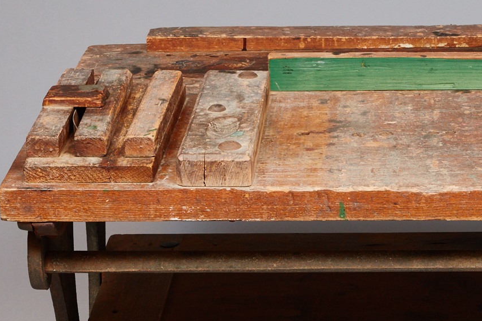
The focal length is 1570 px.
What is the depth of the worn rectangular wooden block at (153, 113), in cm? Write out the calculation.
Endpoints: (174, 70), (137, 157)
Real span ~ 20.5 cm
Span in the image = sqrt((174 - 137)**2 + (157 - 70)**2) = 95 px
Depth = focal length * real span / span in the image = 1570 * 20.5 / 95 = 338.8 cm
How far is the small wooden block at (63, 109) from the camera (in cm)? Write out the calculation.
Endpoints: (93, 75), (27, 153)
Real span ~ 21.2 cm
Span in the image = sqrt((93 - 27)**2 + (153 - 75)**2) = 102 px
Depth = focal length * real span / span in the image = 1570 * 21.2 / 102 = 326.3 cm
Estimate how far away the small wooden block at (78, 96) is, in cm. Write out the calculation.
Endpoints: (45, 95), (106, 97)
Real span ~ 13.3 cm
Span in the image = sqrt((106 - 45)**2 + (97 - 95)**2) = 61 px
Depth = focal length * real span / span in the image = 1570 * 13.3 / 61 = 342.3 cm
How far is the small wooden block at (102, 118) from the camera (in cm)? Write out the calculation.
Endpoints: (122, 69), (85, 156)
Real span ~ 20.2 cm
Span in the image = sqrt((122 - 85)**2 + (156 - 69)**2) = 95 px
Depth = focal length * real span / span in the image = 1570 * 20.2 / 95 = 333.8 cm
